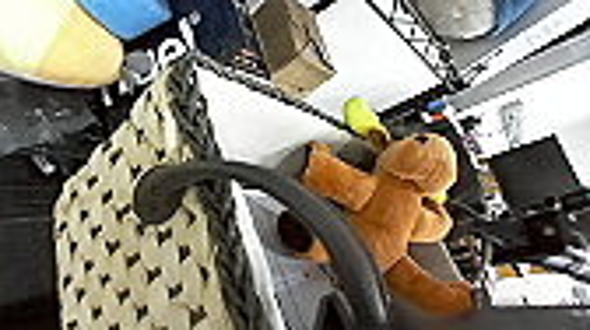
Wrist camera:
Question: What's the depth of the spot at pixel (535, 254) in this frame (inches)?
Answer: 14.5 inches

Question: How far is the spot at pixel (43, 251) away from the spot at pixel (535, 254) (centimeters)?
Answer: 110.1 centimeters

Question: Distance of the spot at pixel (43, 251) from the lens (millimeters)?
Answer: 867 millimeters

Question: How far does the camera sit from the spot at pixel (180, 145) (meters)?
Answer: 0.155 meters

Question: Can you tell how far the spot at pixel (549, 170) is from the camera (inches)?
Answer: 61.1 inches

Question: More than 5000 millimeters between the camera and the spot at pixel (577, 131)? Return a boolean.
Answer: false

